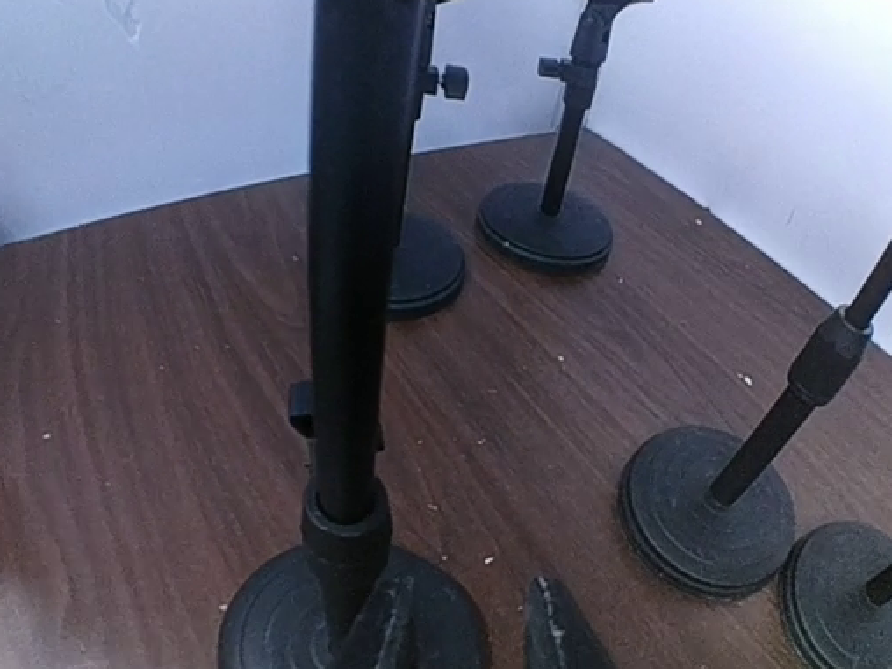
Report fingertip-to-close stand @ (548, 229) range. approx. 16 in
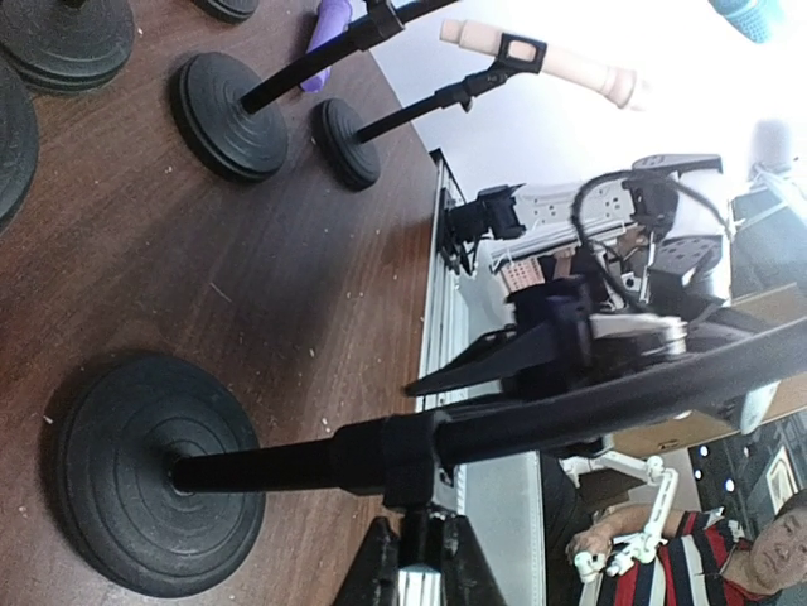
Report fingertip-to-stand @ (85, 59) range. approx. 10 in
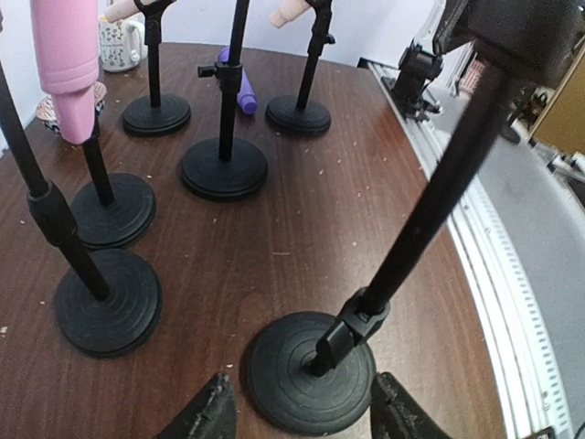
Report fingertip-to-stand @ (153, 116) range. approx. 17 in
